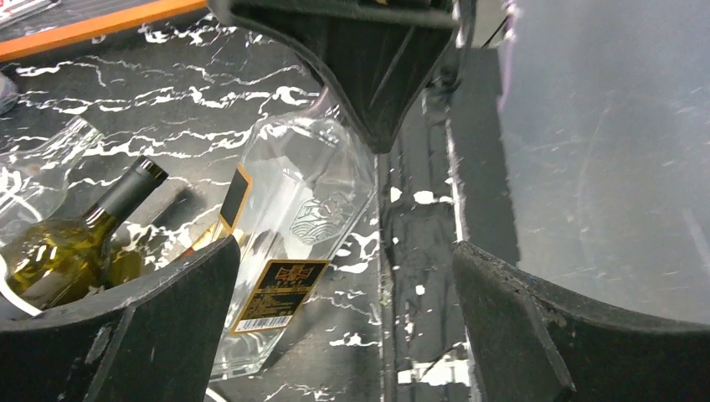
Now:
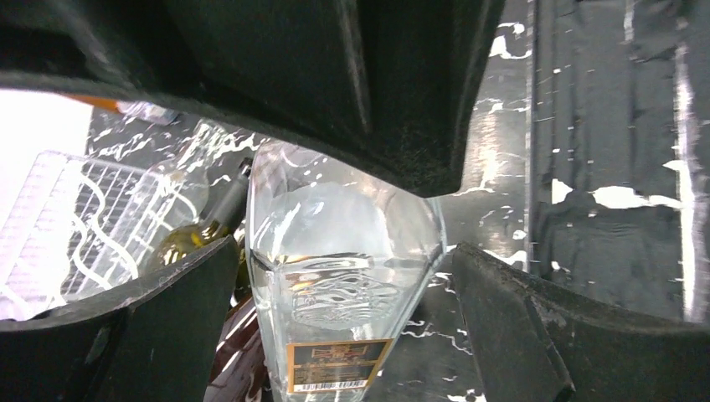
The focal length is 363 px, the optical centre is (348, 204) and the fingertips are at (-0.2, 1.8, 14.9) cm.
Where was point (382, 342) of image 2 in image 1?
[322, 264]
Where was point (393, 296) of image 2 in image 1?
[347, 217]
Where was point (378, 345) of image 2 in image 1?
[319, 268]
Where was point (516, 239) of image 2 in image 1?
[371, 224]
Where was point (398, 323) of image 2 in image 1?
[336, 245]
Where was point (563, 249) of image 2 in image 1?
[399, 229]
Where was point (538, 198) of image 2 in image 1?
[382, 200]
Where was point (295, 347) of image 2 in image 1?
[272, 263]
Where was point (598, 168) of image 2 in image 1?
[414, 181]
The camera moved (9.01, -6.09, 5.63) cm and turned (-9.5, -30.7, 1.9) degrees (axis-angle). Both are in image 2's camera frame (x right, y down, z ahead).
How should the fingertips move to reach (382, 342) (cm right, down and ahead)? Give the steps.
Match in image 1: (322, 264)
Lens distortion: small
Without the rotation = (322, 264) rotated by (9.5, 30.7, -1.9) degrees = (530, 203)
Parallax in x = 530 - 382 = 148 px
Pixels from centre = 530 - 348 = 182 px
Depth = (focal length * move right - pixels from centre * move ahead) / parallax = (363 * 9.01 - 182 * 5.63) / 148 = (3270.63 - 1024.66) / 148 = 2245.97 / 148 = 15.2 cm
Right of the camera = (x - centre x) * depth / focal length = (382 - 348) * 15.2 / 363 = 1.4 cm
Down from the camera = (y - centre y) * depth / focal length = (342 - 204) * 15.2 / 363 = 5.8 cm
From the fingertips = (right, down, depth) - fingertips = (1.4, 5.8, 15.2) - (-0.2, 1.8, 14.9) = (1.6, 4.0, 0.3) cm
Is that point where the fingertips would close? no
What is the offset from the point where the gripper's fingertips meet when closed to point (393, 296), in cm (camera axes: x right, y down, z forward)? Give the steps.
Match in image 1: (347, 217)
Lens distortion: small
Without the rotation = (347, 217) rotated by (9.5, 30.7, -1.9) degrees = (563, 148)
Parallax in x = 563 - 393 = 170 px
Pixels from centre = 563 - 348 = 215 px
Depth = (focal length * move right - pixels from centre * move ahead) / parallax = (363 * 9.01 - 215 * 5.63) / 170 = (3270.63 - 1210.45) / 170 = 2060.18 / 170 = 12.1 cm
Right of the camera = (x - centre x) * depth / focal length = (393 - 348) * 12.1 / 363 = 1.5 cm
Down from the camera = (y - centre y) * depth / focal length = (296 - 204) * 12.1 / 363 = 3.1 cm
From the fingertips = (right, down, depth) - fingertips = (1.5, 3.1, 12.1) - (-0.2, 1.8, 14.9) = (1.7, 1.3, -2.8) cm
Is that point where the fingertips would close? maybe
